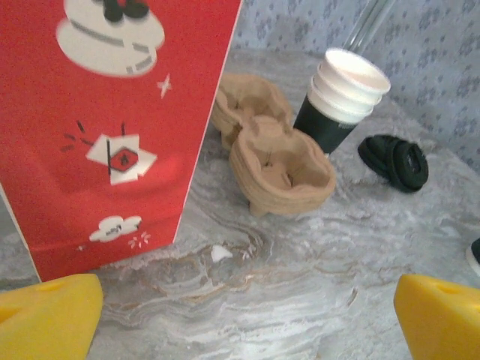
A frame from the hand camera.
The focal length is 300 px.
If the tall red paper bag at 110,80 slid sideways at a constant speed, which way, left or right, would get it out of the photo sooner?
left
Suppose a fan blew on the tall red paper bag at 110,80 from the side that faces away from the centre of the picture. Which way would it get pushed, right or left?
right
